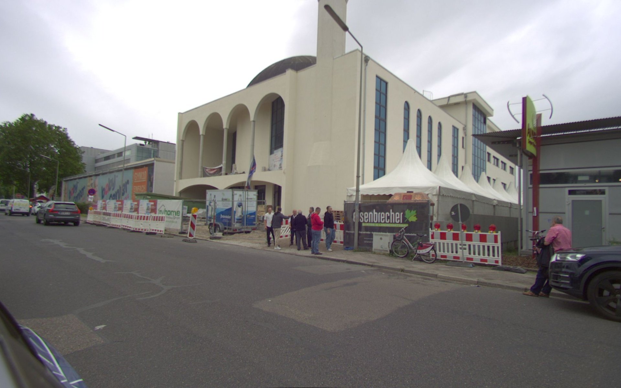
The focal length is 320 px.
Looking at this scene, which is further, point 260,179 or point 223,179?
point 223,179

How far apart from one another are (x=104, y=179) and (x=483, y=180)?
180ft

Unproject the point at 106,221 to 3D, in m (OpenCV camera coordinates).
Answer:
(-14.22, 1.99, 23.08)

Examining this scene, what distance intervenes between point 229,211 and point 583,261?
15.4 m

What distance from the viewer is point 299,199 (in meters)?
23.4

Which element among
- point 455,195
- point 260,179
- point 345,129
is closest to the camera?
point 455,195

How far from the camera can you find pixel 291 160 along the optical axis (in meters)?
23.9

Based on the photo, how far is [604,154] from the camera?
12026 mm

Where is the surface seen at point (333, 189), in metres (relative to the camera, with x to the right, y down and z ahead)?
(1.84, -0.18, 21.18)

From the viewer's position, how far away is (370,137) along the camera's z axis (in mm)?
21763

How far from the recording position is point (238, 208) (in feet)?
58.9

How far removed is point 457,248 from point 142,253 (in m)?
13.1

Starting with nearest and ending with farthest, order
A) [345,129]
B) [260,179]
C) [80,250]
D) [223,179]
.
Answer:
[80,250] < [345,129] < [260,179] < [223,179]

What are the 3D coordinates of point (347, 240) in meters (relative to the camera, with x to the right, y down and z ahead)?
(1.72, 1.90, 13.21)

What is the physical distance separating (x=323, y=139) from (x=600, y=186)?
1422 cm

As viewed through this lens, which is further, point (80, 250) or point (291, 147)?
point (291, 147)

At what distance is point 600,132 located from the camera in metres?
12.1

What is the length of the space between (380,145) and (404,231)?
1283 centimetres

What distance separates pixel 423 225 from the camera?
1156 cm

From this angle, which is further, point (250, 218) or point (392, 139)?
point (392, 139)

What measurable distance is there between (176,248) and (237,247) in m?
2.86

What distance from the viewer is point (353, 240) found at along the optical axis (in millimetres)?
13035

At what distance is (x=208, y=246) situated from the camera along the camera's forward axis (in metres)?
13.5
